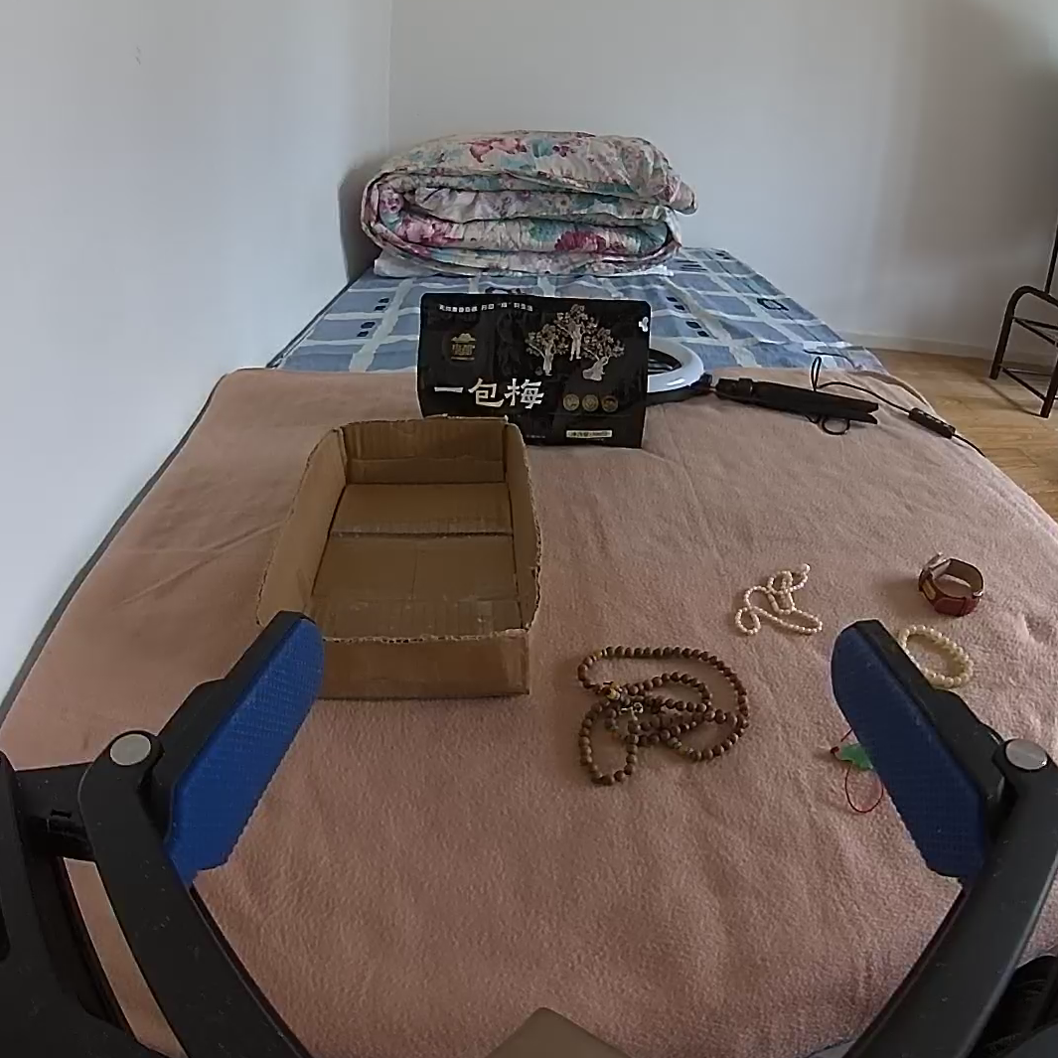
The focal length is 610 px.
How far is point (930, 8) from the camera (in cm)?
142.5
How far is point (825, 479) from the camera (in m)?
0.597
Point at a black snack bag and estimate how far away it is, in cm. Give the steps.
Position in the image: (561, 368)
Edge pixels: (417, 362), (645, 375)
Apparent size = √((645 − 417)² + (375 − 362)²) = 228 px
Actual size ≈ 23.3 cm
Depth = focal length × actual size ÷ apparent size = 610 × 23.3 ÷ 228 = 62.3 cm
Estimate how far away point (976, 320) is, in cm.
200.1
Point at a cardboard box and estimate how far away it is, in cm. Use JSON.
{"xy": [407, 542], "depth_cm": 47.4}
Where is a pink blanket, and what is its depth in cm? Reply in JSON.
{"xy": [429, 875], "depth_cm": 24.7}
